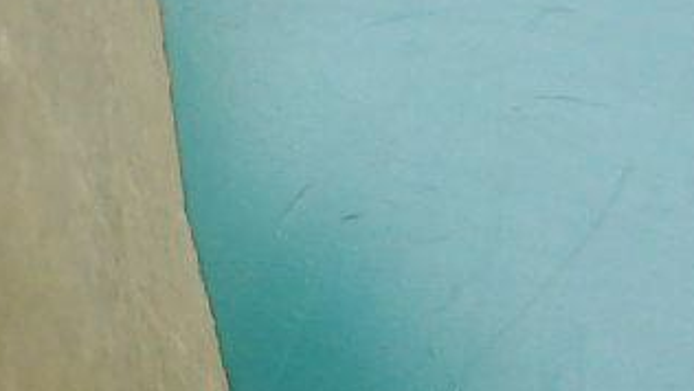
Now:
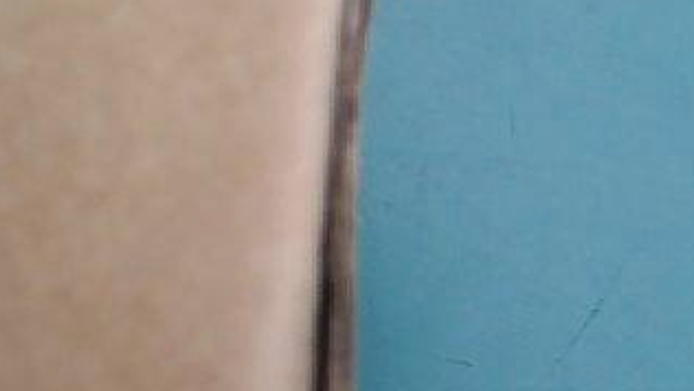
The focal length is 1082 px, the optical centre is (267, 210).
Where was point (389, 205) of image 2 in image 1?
out of view
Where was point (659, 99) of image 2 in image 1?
out of view
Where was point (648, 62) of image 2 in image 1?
out of view
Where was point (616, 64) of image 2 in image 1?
out of view
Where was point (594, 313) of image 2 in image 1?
out of view
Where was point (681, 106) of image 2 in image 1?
out of view
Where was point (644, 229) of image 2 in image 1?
out of view
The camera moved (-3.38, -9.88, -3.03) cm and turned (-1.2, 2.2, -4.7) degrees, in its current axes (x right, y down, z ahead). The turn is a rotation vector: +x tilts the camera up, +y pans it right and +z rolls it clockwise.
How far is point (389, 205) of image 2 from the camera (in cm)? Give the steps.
Same point in image 1: out of view, so can't triangulate
Depth ≈ 29.2 cm
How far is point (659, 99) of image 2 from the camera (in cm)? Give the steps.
Same point in image 1: out of view, so can't triangulate
Depth ≈ 29.2 cm
